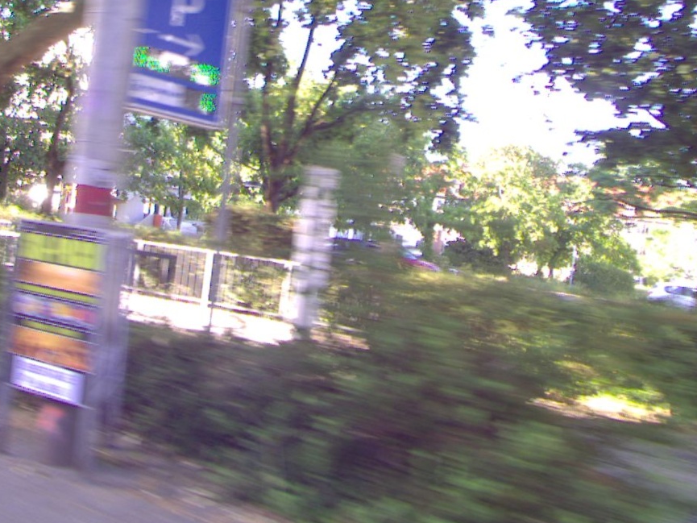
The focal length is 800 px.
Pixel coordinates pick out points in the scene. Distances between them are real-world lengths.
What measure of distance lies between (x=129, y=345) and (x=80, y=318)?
37.3 inches

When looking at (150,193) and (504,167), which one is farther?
(504,167)

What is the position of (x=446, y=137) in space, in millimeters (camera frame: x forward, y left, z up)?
(19696, -2369, 2931)

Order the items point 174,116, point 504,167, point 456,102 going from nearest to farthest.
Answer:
1. point 174,116
2. point 456,102
3. point 504,167

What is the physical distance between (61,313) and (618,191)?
2243 centimetres

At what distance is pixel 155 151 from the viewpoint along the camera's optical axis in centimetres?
4447

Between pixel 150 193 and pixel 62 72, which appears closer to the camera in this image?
pixel 62 72

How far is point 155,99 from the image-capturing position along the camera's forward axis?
6.40 meters

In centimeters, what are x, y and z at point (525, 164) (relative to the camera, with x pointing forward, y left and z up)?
(6989, -1511, 808)

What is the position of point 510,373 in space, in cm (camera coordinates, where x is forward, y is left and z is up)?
(417, -82, -55)

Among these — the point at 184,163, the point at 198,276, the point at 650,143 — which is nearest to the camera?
the point at 198,276

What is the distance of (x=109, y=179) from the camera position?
4.02 m

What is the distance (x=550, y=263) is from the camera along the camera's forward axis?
72.4 metres

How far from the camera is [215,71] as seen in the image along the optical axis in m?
6.77

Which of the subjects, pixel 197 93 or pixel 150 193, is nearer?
pixel 197 93

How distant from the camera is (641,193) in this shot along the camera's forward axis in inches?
927

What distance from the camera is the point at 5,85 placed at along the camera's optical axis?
24.4ft

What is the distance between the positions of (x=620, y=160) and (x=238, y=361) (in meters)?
14.1

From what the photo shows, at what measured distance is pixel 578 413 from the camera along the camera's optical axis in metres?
4.27

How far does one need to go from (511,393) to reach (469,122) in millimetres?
17323

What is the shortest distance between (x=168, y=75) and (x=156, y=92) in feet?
0.67

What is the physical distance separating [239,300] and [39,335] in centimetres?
903

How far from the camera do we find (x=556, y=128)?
14806 millimetres
